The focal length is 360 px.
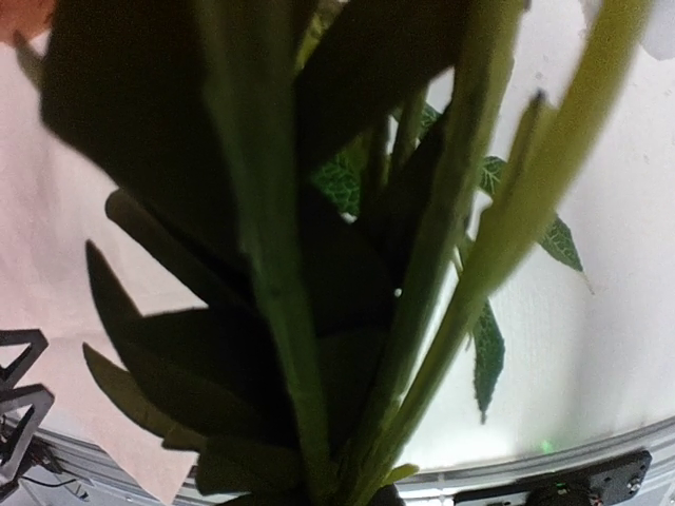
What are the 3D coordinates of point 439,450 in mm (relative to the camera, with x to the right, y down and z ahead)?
(92, 165, 265)

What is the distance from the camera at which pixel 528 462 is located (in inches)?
9.89

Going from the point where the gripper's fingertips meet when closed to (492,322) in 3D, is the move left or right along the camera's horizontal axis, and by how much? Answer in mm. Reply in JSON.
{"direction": "right", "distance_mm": 107}

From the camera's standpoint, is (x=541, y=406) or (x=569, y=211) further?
(x=541, y=406)

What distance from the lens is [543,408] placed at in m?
0.23

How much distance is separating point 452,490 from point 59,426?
1.759 ft

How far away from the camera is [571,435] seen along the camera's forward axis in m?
0.24

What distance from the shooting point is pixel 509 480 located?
25.3 cm

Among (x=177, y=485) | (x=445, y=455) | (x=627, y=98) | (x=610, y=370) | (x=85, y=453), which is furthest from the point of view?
(x=85, y=453)

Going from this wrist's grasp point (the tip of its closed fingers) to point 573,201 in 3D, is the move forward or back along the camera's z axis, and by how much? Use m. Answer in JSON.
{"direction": "forward", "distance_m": 0.098}

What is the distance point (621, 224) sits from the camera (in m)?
0.19

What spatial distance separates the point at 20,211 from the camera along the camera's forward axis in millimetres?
291

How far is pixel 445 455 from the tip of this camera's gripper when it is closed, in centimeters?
23.0

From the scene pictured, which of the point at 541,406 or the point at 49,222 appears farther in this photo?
the point at 49,222

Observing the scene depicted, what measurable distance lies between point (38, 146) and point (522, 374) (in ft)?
1.53

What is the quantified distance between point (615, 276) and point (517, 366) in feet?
0.31

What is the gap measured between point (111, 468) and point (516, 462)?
0.49 meters

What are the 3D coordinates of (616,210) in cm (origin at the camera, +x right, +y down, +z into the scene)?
(18.8, -2.8, 18.6)

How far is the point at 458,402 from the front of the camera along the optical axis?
0.813 feet

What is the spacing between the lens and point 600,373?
217 millimetres

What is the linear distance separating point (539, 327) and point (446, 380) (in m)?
0.08

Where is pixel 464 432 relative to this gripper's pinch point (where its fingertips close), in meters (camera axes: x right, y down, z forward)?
(0.106, 0.093, 0.161)

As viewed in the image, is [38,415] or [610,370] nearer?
[38,415]

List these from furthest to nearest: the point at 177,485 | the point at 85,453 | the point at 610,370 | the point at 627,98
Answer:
the point at 85,453 > the point at 177,485 > the point at 610,370 > the point at 627,98

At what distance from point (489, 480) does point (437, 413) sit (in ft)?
0.32

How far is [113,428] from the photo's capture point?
0.35m

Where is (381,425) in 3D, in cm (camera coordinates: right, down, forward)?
(1.0, 3.4, 6.7)
